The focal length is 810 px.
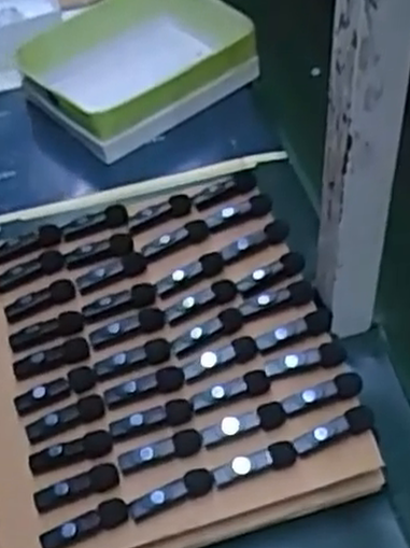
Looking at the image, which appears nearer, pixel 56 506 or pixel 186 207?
pixel 56 506

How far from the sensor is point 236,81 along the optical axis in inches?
38.25

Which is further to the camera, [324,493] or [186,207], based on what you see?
[186,207]

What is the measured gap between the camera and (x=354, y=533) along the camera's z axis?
1.982ft

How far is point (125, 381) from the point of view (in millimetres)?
657

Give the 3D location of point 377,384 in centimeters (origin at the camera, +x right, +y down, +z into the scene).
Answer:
(14.3, 9.2, 66.1)

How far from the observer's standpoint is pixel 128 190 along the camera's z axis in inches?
34.84

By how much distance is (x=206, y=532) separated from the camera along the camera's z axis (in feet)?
1.939

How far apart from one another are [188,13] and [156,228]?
386mm

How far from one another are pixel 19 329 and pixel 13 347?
0.019 meters

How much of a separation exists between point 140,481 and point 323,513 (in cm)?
14.6

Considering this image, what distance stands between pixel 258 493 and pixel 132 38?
661 mm

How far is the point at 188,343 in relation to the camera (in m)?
0.674

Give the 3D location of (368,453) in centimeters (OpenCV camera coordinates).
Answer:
(12.3, 13.5, 59.4)

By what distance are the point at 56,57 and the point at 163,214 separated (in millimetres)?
322

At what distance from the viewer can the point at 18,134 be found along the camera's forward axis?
1.014 m

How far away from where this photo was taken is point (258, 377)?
0.639 metres

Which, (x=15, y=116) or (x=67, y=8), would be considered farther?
(x=67, y=8)

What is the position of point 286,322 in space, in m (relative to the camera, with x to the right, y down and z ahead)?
(0.068, 0.041, 0.674)

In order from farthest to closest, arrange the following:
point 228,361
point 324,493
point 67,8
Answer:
point 67,8
point 228,361
point 324,493

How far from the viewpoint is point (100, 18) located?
3.567ft

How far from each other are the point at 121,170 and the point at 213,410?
0.380 m

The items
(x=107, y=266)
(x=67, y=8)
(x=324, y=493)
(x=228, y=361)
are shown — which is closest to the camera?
(x=324, y=493)
